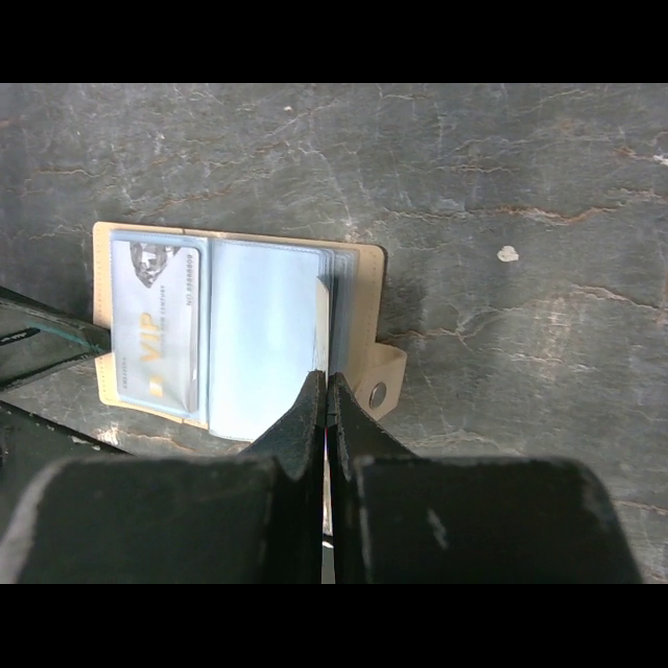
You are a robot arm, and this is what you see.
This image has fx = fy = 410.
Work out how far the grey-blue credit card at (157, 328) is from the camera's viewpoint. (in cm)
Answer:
21.0cm
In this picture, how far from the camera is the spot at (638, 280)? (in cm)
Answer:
14.4cm
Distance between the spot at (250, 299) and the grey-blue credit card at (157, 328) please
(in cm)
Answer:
5.8cm
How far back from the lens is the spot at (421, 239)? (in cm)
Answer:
16.8cm
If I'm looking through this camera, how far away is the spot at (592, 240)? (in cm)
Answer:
14.7cm
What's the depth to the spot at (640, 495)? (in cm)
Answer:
15.5cm
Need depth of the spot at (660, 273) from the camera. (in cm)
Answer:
14.1cm
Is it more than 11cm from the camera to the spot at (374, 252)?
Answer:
yes
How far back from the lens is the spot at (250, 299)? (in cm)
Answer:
19.0cm
